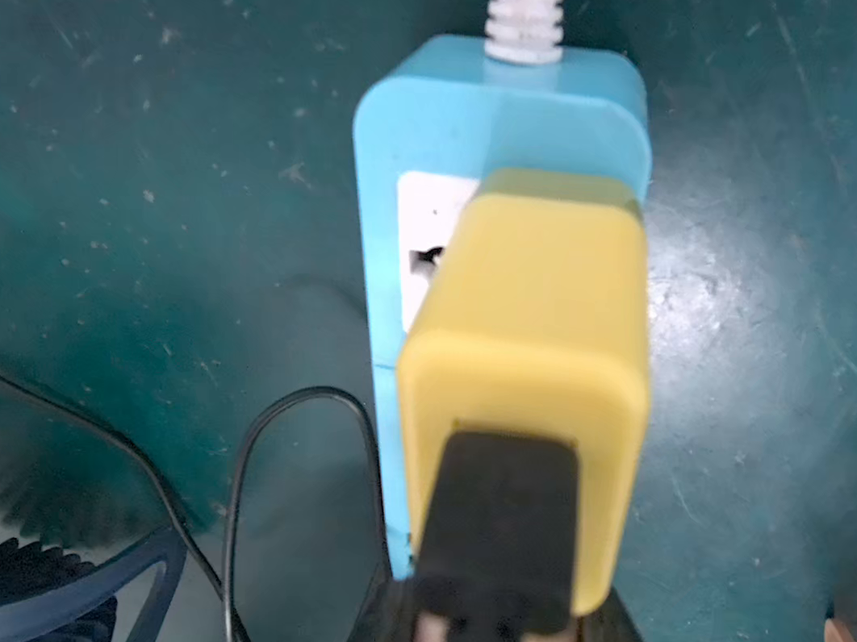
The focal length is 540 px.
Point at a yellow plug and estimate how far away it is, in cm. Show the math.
Pixel: (527, 343)
Endpoints: (400, 355), (649, 409)
Apparent span = sqrt((649 - 400)^2 + (409 - 355)^2) = 255 px
Real span ≈ 2.7 cm
Depth = focal length * real span / apparent span = 540 * 2.7 / 255 = 5.7 cm
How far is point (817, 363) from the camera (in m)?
0.139
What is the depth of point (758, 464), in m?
0.158
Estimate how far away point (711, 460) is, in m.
0.160
